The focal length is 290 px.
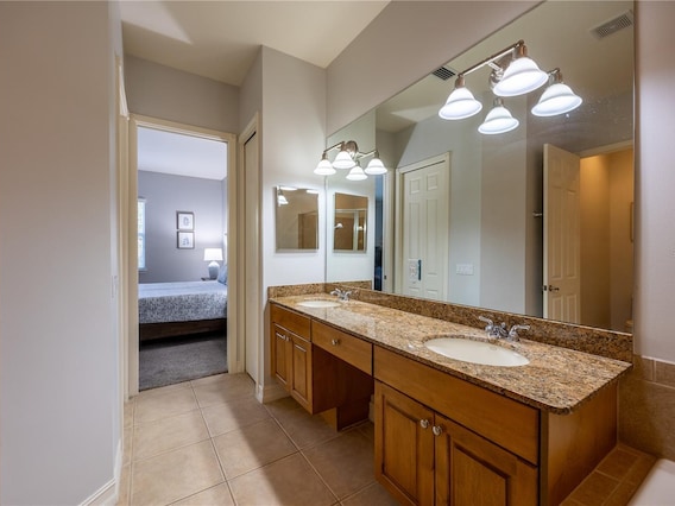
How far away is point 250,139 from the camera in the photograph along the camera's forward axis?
2781 millimetres

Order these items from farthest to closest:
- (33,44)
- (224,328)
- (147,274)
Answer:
(147,274)
(224,328)
(33,44)

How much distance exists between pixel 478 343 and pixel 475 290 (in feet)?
1.09

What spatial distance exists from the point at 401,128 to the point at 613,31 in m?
1.07

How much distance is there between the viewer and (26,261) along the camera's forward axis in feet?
3.69

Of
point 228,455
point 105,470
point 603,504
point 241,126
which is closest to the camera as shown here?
point 603,504

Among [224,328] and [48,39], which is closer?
[48,39]

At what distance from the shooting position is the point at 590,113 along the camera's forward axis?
1.17 meters

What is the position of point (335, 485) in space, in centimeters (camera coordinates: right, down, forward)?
(-1, 121, 153)

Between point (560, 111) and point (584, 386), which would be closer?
point (584, 386)

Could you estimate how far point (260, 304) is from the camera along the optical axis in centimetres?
238

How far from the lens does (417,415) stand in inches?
43.8

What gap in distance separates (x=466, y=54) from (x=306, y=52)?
4.79ft

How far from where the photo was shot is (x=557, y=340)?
121 centimetres

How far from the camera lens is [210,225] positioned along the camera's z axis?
6.49 metres

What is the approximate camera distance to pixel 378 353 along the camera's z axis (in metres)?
1.30

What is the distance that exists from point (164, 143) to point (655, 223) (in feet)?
17.2

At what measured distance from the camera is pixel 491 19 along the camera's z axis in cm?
140

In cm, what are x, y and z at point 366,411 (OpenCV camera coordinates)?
(21, 117, 216)

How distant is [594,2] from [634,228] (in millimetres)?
854

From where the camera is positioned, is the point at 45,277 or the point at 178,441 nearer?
the point at 45,277

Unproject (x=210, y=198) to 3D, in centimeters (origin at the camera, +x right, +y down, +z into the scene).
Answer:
(-283, -121, 649)

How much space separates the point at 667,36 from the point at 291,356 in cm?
228
